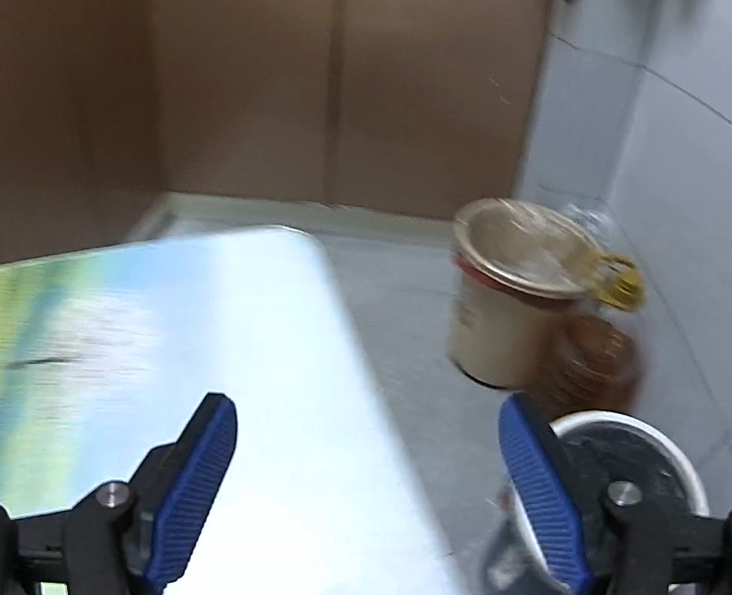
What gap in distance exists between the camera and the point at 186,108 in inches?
40.59

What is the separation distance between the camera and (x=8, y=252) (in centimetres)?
60.7

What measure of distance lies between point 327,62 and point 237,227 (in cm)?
51.1

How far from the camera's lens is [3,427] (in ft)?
0.77

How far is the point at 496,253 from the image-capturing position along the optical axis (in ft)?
2.94

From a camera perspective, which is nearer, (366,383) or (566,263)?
(366,383)

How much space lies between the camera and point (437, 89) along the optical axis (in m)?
0.96

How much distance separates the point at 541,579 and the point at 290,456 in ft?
1.14

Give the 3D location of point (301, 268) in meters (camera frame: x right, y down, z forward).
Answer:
(-0.053, -0.024, 0.381)

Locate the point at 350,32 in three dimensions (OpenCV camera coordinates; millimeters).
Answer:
(-34, -559, 892)

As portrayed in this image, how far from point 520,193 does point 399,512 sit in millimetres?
969

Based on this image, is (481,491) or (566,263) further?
(566,263)

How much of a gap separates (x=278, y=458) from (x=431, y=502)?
526 millimetres

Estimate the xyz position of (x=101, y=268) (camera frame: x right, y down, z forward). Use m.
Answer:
(-0.227, -0.022, 0.361)

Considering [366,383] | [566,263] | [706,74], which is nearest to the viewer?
[366,383]

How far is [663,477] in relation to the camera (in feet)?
1.58

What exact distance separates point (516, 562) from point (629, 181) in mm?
687

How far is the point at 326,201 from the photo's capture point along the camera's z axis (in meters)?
1.17

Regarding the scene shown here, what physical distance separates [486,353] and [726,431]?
45.8 cm

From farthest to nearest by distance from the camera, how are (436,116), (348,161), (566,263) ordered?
(348,161), (436,116), (566,263)

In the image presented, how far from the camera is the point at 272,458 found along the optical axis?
252 mm

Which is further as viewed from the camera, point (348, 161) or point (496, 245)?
point (348, 161)

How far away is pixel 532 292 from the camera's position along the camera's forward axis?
69.3 cm
